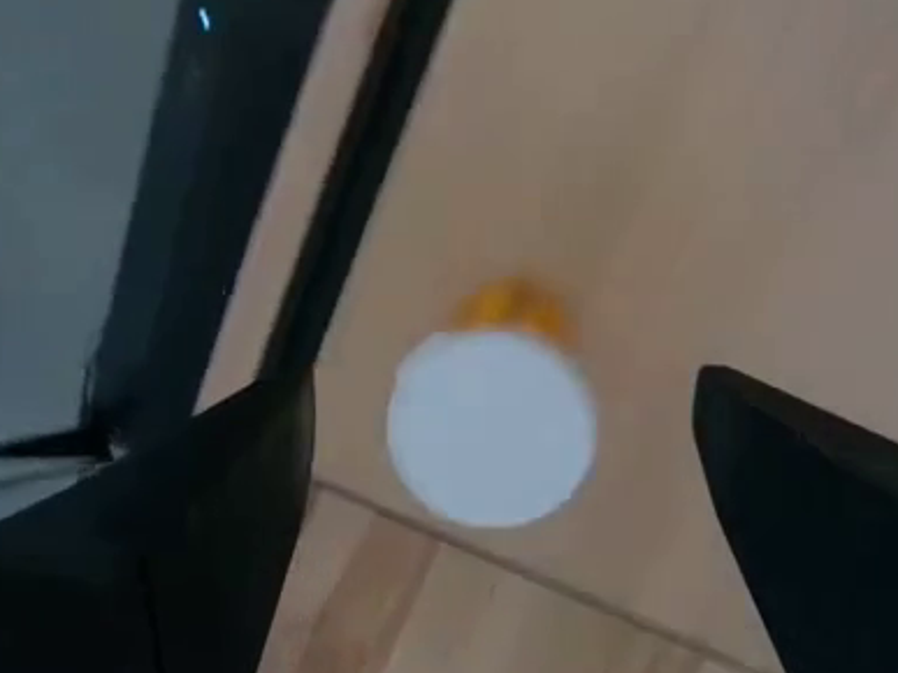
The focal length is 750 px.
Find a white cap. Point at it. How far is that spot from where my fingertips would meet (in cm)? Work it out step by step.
Where the fingertips would meet: pixel (522, 406), depth ~ 11.0 cm
White cap: pixel (490, 416), depth ~ 16.0 cm
Ahead = object depth - fingertip depth = 16.0 - 11.0 = 5.0 cm
Right of the fingertips ~ -0.2 cm
Down from the fingertips ~ 1.1 cm
Total distance = sqrt(ahead**2 + right**2 + down**2) = sqrt(5.0**2 + (-0.2)**2 + 1.1**2) = 5.1 cm
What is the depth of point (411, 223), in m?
0.220
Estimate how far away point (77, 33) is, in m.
1.019
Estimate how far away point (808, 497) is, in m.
0.080
